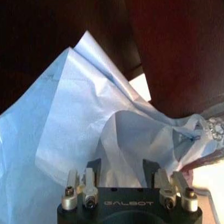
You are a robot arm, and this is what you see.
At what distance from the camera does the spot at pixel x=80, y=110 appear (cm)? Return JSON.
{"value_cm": 23.9}
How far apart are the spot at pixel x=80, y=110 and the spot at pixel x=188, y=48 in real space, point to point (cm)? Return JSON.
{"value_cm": 18.9}
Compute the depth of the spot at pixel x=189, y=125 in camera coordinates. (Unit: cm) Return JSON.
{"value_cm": 23.7}
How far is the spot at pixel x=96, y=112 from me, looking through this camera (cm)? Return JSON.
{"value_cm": 24.1}
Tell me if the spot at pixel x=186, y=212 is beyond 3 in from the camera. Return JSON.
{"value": true}
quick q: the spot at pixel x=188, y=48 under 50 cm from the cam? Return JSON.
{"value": true}
